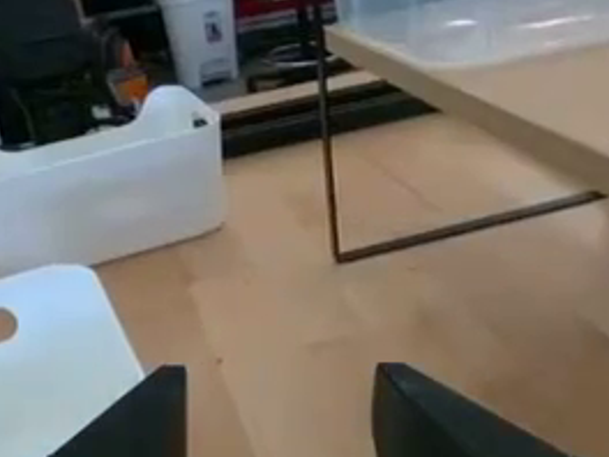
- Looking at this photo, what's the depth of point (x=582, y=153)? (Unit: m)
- Roughly 0.230 metres from the viewpoint.
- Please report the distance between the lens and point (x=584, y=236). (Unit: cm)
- Depth: 47.6 centimetres.
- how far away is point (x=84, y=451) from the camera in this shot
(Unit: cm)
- About 7.1 centimetres.
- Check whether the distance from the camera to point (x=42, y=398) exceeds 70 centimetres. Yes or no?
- No
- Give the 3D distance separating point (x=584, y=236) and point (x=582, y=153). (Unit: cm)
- 26.3 centimetres or so.
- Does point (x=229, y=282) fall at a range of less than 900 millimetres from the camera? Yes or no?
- Yes
